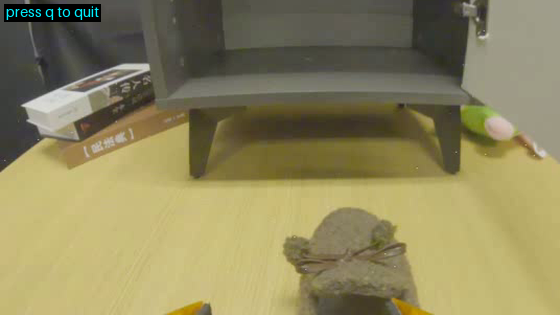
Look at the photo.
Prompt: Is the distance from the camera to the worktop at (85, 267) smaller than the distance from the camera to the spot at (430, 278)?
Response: no

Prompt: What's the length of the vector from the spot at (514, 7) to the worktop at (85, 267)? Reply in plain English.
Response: Measured in 3D, the distance from the spot at (514, 7) to the worktop at (85, 267) is 19.2 inches.

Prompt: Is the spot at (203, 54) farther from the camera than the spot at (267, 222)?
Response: yes

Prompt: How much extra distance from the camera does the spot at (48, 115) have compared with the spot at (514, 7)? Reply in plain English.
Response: Along the viewing axis, the spot at (48, 115) lies beyond the spot at (514, 7) by 8.5 inches.

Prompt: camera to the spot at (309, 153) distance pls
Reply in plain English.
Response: The image puts the spot at (309, 153) at a depth of 19.4 inches.

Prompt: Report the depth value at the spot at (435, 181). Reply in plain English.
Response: The distance from the camera to the spot at (435, 181) is 15.6 inches.

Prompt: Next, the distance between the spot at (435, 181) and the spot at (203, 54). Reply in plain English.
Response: The spot at (435, 181) and the spot at (203, 54) sit about 14.4 inches from each other.

